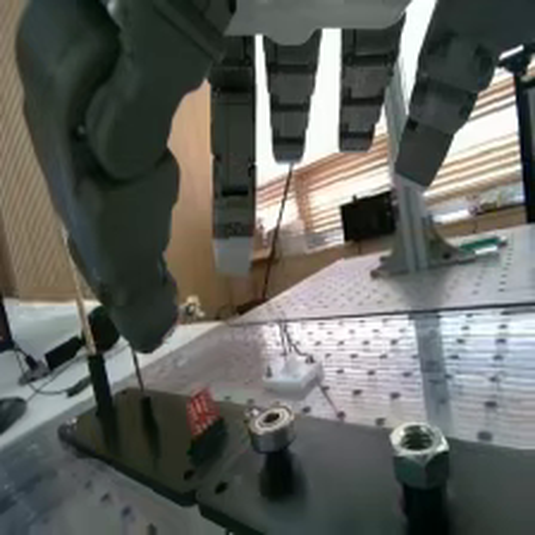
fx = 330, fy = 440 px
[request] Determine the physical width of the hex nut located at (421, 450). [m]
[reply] About 0.017 m.
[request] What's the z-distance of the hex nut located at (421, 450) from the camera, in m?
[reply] About 0.119 m.
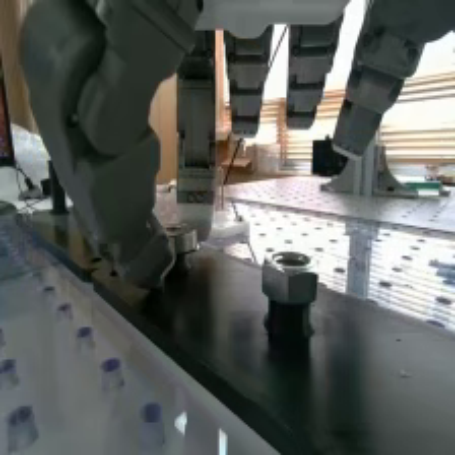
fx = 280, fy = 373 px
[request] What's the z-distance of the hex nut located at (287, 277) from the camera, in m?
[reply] About 0.089 m.
